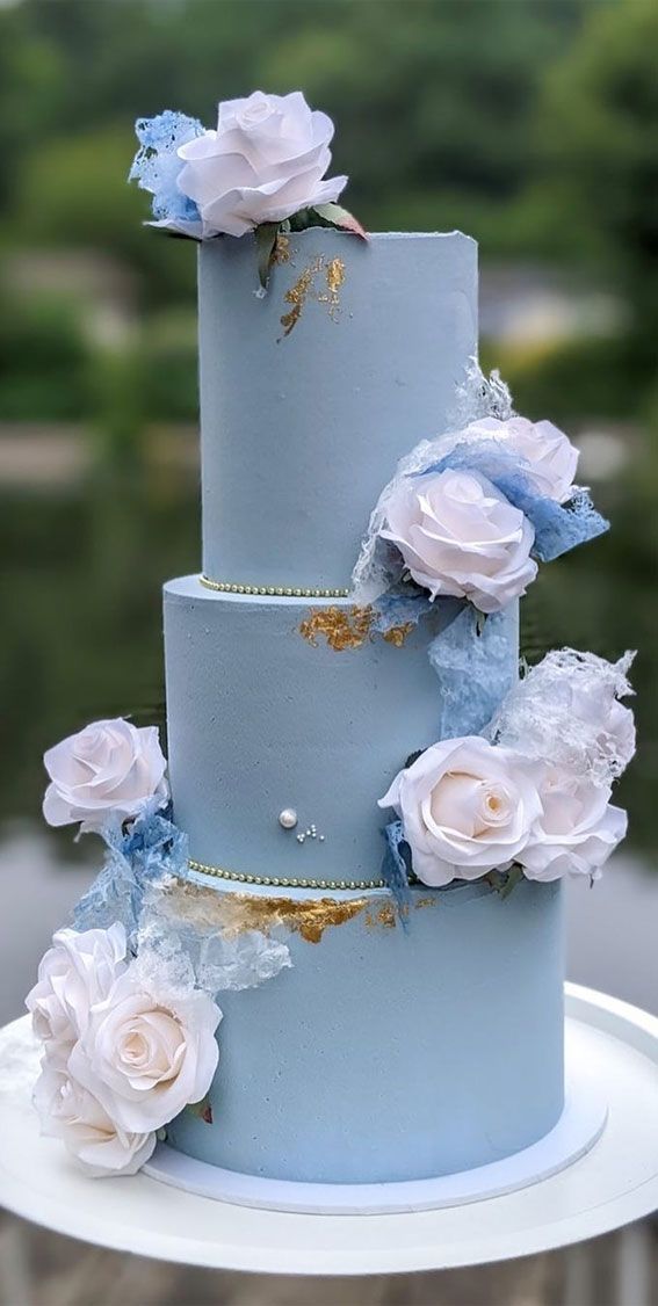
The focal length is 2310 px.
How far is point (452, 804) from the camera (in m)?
1.226
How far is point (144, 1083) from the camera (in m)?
1.256
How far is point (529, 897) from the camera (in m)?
1.299
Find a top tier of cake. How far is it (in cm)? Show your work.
Pixel: (322, 392)
Opposite edges: (236, 582), (389, 236)
Size in the image = √((389 − 236)² + (582 − 236)²) = 378 px
Physical size ≈ 20.7 cm
Depth = focal length × physical size ÷ size in the image = 2310 × 20.7 ÷ 378 = 126.5 cm
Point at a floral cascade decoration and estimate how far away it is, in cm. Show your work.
Pixel: (132, 962)
Opposite edges: (128, 723), (132, 1173)
Size in the image = √((132 − 128)² + (1173 − 723)²) = 450 px
Physical size ≈ 25.0 cm
Depth = focal length × physical size ÷ size in the image = 2310 × 25.0 ÷ 450 = 128.3 cm
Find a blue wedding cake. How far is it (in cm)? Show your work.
Pixel: (334, 719)
Opposite edges: (319, 1182), (326, 124)
Size in the image = √((326 − 319)² + (1182 − 124)²) = 1058 px
Physical size ≈ 58.3 cm
Depth = focal length × physical size ÷ size in the image = 2310 × 58.3 ÷ 1058 = 127.3 cm
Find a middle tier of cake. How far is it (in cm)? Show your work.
Pixel: (293, 727)
Opposite edges: (267, 882), (313, 600)
Size in the image = √((313 − 267)² + (882 − 600)²) = 286 px
Physical size ≈ 15.8 cm
Depth = focal length × physical size ÷ size in the image = 2310 × 15.8 ÷ 286 = 127.6 cm
